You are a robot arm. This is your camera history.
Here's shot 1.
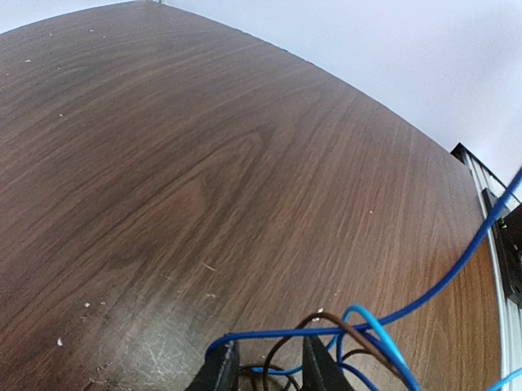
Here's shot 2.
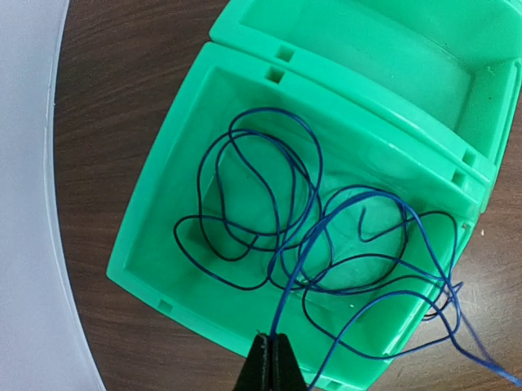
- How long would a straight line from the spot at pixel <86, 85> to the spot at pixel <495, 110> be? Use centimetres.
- About 31.9 cm.
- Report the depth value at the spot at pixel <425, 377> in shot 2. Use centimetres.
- About 18.6 cm.
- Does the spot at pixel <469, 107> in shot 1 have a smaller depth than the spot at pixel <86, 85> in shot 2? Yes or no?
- No.
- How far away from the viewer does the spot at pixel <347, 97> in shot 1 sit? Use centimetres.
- About 34.6 cm.
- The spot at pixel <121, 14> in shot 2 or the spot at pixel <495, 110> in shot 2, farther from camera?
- The spot at pixel <121, 14> in shot 2.
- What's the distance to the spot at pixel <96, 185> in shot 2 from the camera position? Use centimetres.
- About 19.8 cm.
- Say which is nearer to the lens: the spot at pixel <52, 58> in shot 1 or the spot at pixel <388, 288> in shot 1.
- The spot at pixel <388, 288> in shot 1.
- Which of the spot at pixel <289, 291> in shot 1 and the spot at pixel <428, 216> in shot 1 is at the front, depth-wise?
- The spot at pixel <289, 291> in shot 1.
